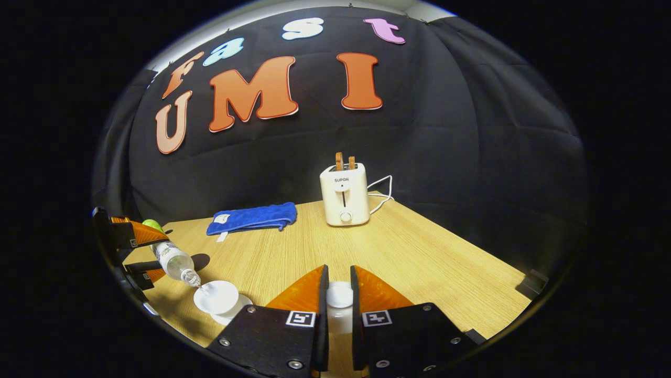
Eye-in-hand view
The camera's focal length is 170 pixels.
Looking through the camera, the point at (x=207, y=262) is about 31.7cm away.
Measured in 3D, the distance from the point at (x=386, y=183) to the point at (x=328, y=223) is 38.2cm.
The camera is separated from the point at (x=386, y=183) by 74.0cm.
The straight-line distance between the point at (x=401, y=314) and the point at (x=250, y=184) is 71.7cm.
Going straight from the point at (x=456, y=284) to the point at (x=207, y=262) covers 55.5cm.
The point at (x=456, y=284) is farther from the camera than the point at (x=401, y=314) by 12.0cm.
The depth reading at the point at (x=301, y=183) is 68.5cm.
